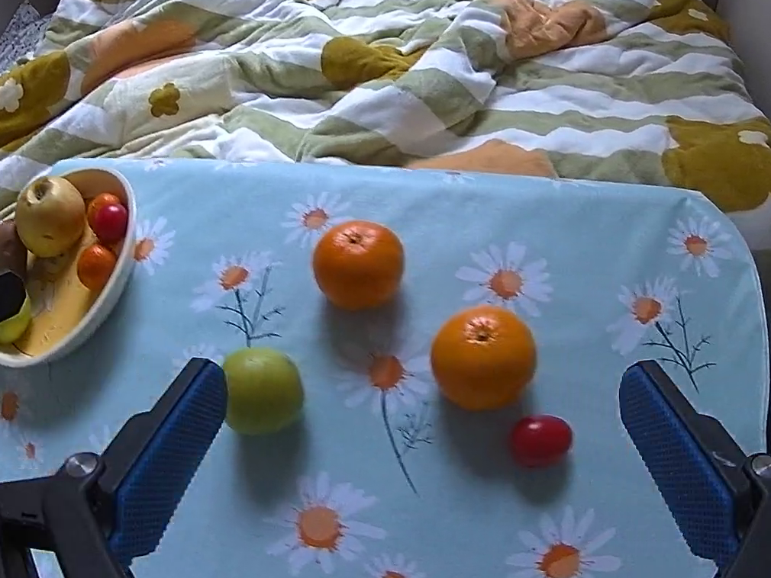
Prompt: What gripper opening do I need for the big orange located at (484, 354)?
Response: 5.6 centimeters

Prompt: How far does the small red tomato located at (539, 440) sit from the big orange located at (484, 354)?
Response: 5.7 centimeters

